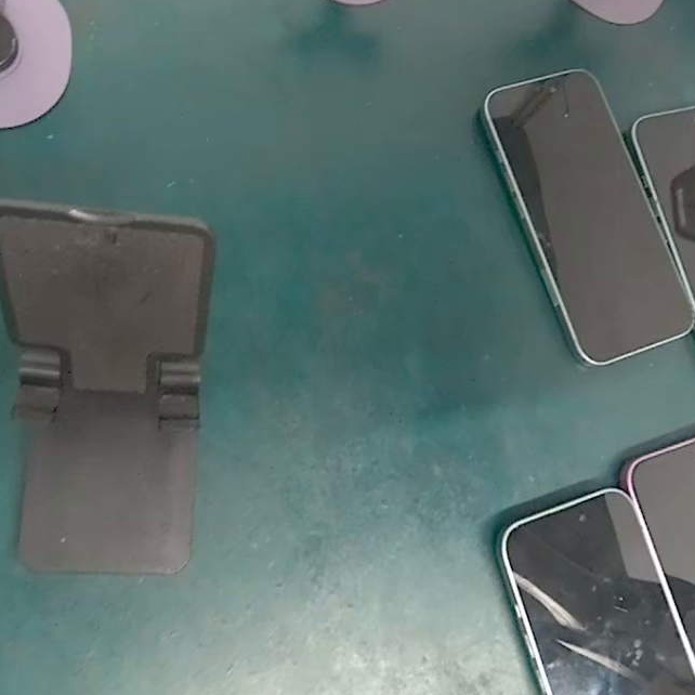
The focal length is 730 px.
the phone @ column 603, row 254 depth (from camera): 0.39 m.
